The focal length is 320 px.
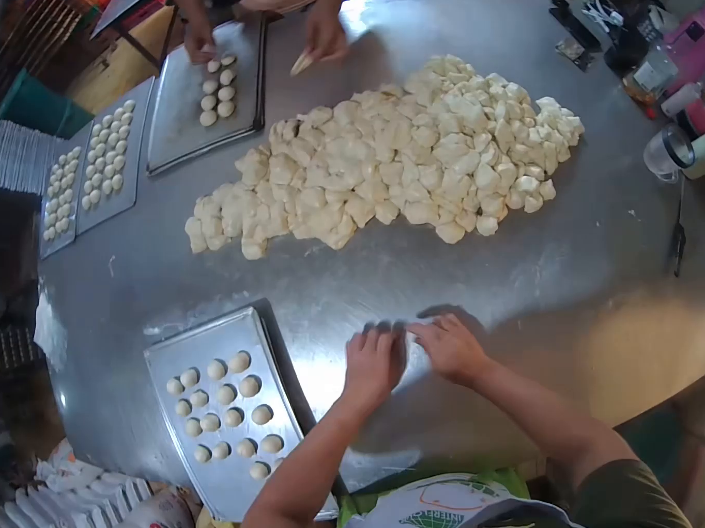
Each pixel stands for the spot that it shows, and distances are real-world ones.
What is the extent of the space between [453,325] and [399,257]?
0.501 ft

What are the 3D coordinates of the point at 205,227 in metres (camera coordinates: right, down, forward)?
(-0.296, -0.075, 0.587)

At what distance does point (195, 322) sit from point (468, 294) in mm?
553

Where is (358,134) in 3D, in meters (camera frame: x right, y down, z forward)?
(0.007, -0.232, 0.537)

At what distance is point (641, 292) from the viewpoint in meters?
0.457

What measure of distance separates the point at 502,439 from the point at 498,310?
252 millimetres

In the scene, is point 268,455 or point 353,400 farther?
point 268,455

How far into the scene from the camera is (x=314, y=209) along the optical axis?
0.555 m

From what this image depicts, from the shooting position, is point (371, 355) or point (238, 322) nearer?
point (371, 355)

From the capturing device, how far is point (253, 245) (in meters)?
0.586

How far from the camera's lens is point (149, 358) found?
58.8 centimetres

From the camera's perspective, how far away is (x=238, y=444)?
0.539 metres

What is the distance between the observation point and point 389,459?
0.518 meters

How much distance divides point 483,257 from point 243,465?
0.635 meters

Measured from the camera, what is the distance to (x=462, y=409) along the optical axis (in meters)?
0.498

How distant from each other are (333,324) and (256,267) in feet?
0.616

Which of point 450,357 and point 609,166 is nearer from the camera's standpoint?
point 450,357

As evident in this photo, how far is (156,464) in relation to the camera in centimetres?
60.1

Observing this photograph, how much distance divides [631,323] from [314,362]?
2.147 ft

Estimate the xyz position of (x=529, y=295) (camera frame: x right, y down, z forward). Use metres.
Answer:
(0.326, 0.055, 0.520)

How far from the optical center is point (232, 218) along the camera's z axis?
582 mm
